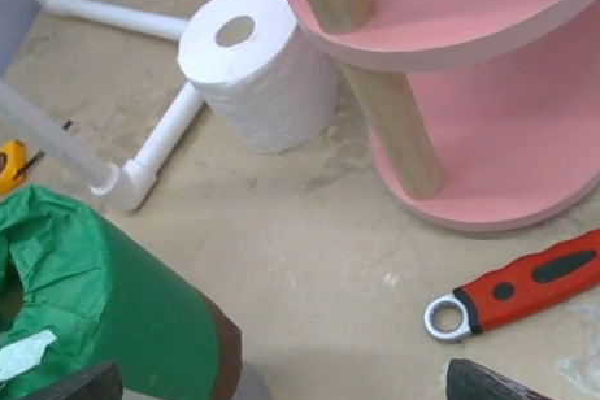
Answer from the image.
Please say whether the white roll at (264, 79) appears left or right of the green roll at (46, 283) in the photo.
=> right
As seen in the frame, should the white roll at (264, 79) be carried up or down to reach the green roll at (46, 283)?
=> down
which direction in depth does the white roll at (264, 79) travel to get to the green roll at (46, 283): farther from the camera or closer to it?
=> closer
